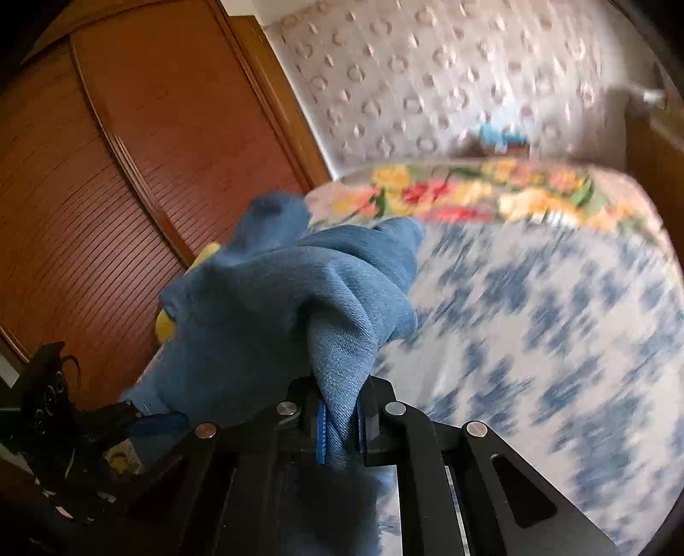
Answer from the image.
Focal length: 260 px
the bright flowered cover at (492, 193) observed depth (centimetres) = 79
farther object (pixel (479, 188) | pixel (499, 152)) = pixel (499, 152)
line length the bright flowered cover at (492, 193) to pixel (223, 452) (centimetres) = 103
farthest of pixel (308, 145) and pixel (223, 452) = pixel (308, 145)
